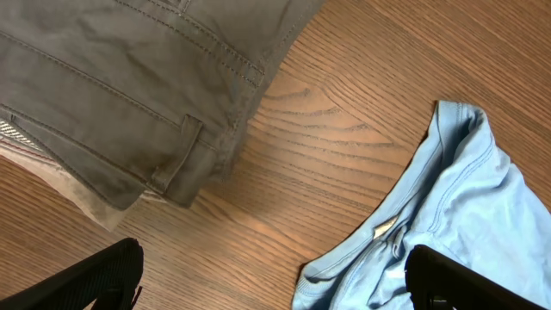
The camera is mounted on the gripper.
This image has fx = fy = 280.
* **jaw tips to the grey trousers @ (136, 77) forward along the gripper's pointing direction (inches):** 3.4
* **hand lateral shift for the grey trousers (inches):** left: 3.0
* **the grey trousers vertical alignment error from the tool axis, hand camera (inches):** up: 1.7
